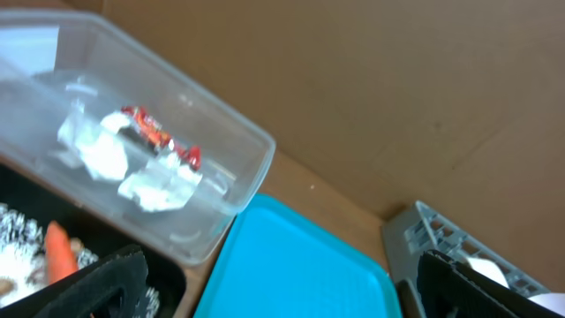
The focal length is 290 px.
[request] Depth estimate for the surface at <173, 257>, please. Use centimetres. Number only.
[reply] 31.4
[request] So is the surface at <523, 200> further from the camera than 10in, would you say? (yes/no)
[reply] yes
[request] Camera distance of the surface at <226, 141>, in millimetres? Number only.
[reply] 444
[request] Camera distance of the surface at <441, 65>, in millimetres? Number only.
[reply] 527
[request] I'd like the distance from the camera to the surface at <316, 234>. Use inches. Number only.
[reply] 19.2
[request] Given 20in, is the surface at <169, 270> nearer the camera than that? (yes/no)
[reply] yes
